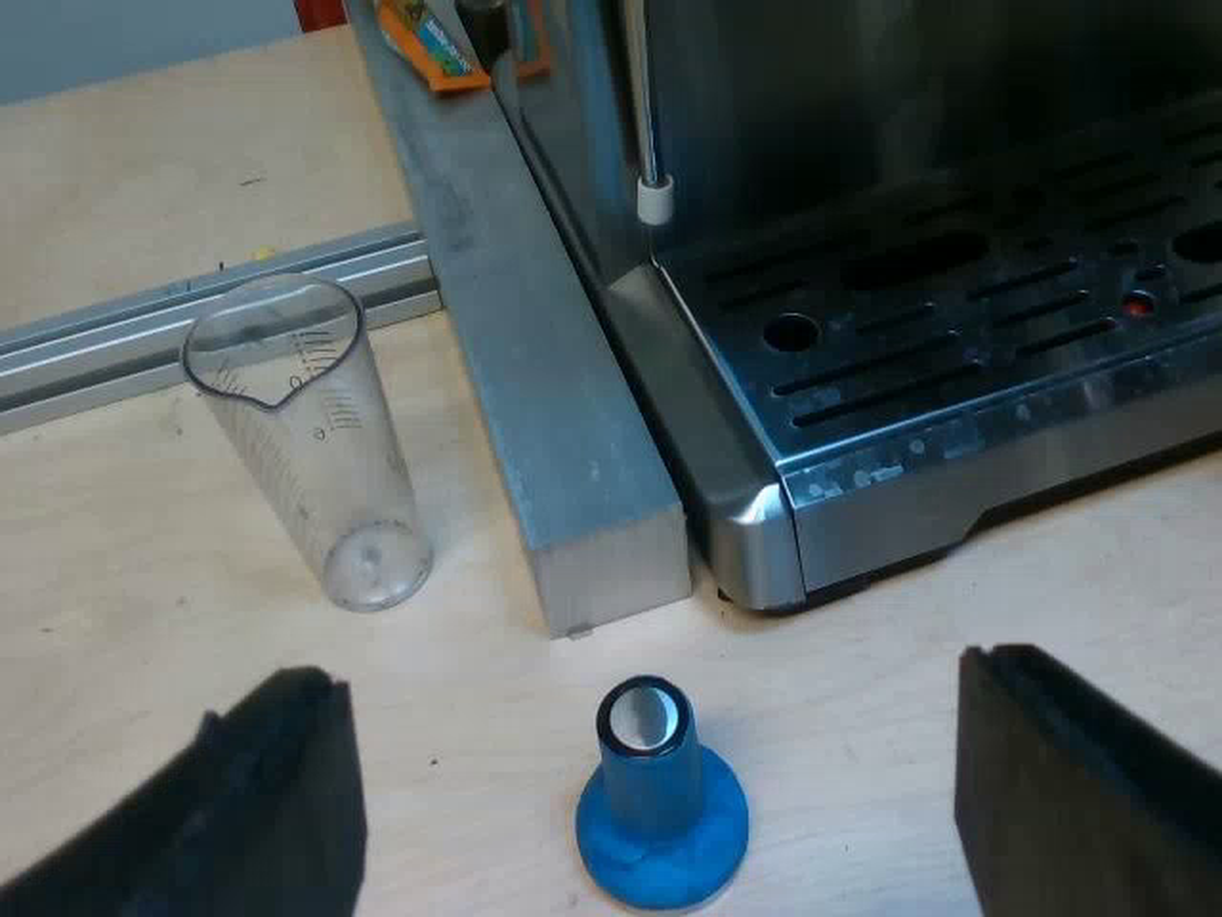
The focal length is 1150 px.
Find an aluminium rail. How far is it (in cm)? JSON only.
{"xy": [115, 344], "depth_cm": 47.9}
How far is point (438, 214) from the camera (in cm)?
47.1
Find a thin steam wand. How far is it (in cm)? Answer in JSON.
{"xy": [652, 134], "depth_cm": 38.6}
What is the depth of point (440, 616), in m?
0.405
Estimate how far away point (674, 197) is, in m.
0.412
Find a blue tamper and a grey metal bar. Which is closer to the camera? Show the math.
Blue tamper: at (659, 812), depth ≈ 30.7 cm
Grey metal bar: at (545, 402), depth ≈ 39.7 cm
Compare the depths: 30.7 < 39.7
Closer: blue tamper
